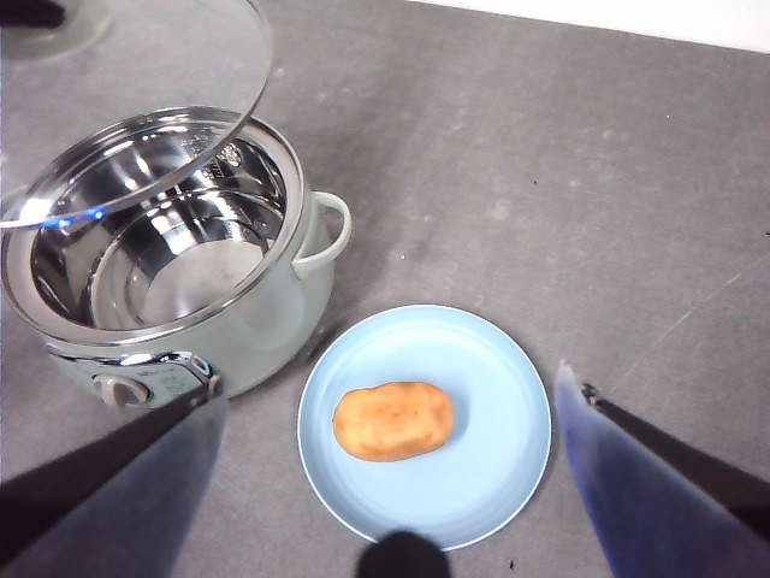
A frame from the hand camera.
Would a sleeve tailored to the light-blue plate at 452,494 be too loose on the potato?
yes
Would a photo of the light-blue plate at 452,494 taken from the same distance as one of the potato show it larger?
yes
